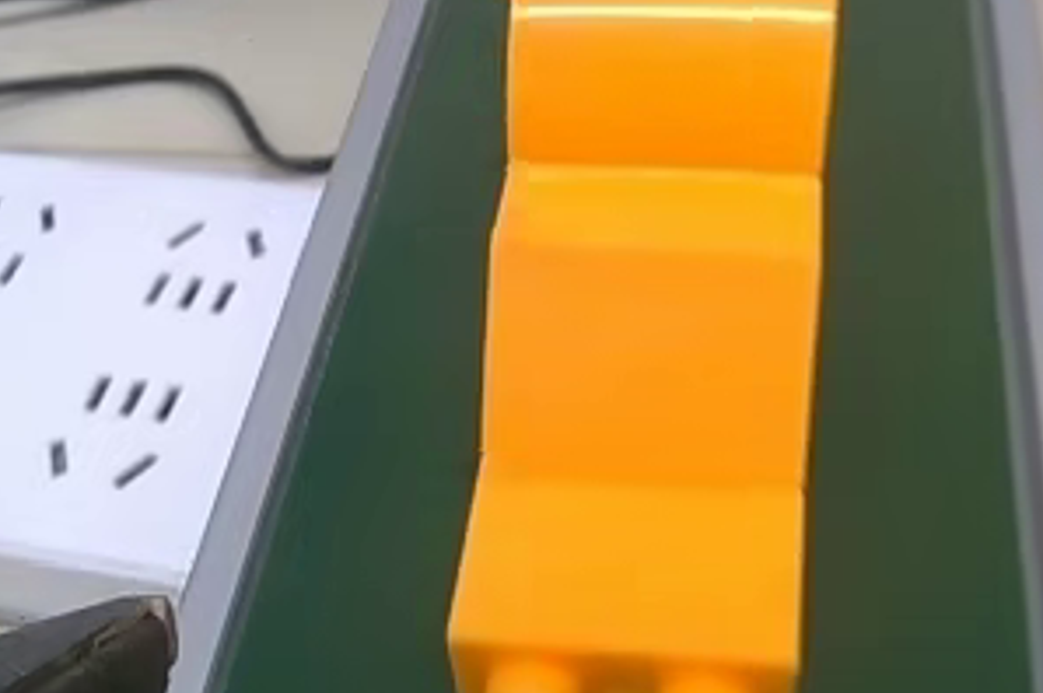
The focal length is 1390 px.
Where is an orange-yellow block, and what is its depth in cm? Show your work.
Pixel: (659, 299)
Endpoints: (487, 303), (815, 323)
Apparent size = sqrt((815 - 487)**2 + (323 - 303)**2) = 329 px
Real size ~ 2.9 cm
Distance from the camera = focal length * real size / apparent size = 1390 * 2.9 / 329 = 12.3 cm
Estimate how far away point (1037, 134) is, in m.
0.18
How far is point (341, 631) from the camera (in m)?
0.13
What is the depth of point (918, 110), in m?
0.18
